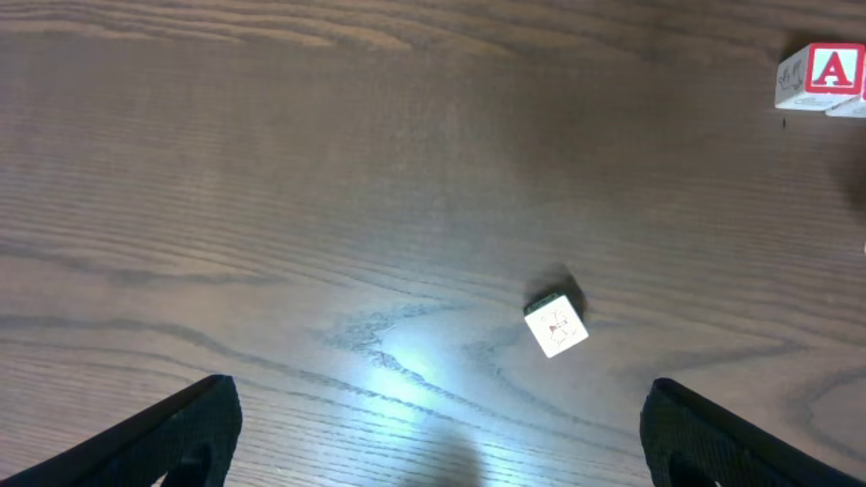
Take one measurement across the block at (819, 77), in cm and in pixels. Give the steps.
True size ≈ 4.0 cm
Opposite edges: (819, 43), (819, 110)
Apparent size = 110 - 43 = 67 px
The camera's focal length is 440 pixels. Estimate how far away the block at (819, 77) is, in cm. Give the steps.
Distance = focal length · true size / apparent size = 440 · 4.0 / 67 = 26.3 cm
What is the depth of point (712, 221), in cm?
29.3
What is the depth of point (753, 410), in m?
0.291
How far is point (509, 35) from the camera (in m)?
0.313
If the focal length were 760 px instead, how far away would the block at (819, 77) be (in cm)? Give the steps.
Distance = focal length · true size / apparent size = 760 · 4.0 / 67 = 45.4 cm
